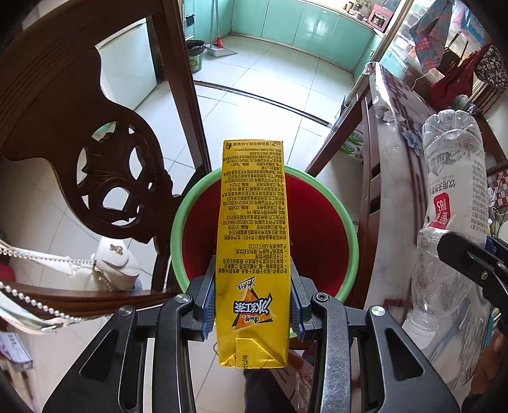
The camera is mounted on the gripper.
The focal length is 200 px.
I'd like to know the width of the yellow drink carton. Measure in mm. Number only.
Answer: 36
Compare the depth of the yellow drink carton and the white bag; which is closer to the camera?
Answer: yellow drink carton
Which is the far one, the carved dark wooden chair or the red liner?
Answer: red liner
